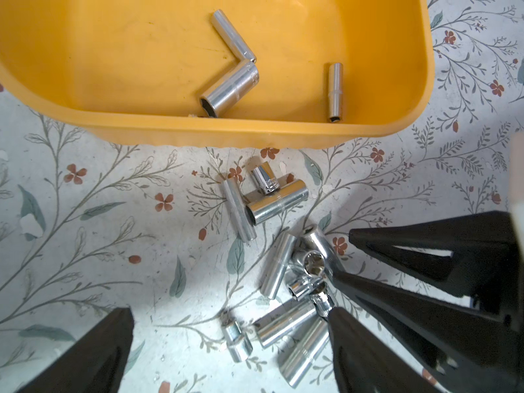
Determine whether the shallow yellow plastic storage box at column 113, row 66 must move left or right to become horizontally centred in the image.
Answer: right
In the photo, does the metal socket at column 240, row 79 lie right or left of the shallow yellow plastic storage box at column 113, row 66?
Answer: right
